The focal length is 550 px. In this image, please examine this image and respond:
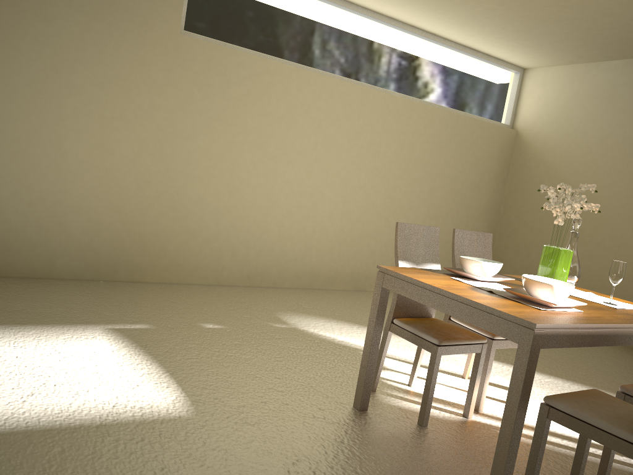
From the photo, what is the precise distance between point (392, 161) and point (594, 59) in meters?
2.53

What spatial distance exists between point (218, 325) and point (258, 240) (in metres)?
1.52

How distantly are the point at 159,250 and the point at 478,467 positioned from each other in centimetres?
339

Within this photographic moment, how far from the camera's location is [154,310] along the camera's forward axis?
4142 mm

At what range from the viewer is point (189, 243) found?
5.09 meters

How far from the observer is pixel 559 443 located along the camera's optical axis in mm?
2963

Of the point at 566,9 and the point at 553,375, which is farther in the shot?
the point at 566,9

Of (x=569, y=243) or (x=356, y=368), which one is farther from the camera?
(x=356, y=368)

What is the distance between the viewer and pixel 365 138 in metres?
5.88

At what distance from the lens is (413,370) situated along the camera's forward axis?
11.3 ft

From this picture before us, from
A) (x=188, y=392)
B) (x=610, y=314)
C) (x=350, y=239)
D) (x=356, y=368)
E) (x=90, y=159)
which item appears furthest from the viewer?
(x=350, y=239)

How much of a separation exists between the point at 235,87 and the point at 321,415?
329 centimetres

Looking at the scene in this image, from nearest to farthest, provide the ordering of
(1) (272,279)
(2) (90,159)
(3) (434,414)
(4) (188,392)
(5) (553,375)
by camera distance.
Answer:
(4) (188,392)
(3) (434,414)
(5) (553,375)
(2) (90,159)
(1) (272,279)

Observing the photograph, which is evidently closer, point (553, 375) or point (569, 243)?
point (569, 243)

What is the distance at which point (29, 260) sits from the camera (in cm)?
443

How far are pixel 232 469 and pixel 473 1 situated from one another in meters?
4.53

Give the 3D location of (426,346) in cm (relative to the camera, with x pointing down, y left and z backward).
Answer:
(58, -59, -291)

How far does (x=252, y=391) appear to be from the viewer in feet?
9.75

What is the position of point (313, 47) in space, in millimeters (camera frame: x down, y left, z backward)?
(-1901, 34, -5501)

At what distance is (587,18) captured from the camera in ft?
16.2

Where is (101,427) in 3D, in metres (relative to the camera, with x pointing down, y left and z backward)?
(0.81, 0.91, -2.33)

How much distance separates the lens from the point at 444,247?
6.77 m

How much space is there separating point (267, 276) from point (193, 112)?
5.80 feet
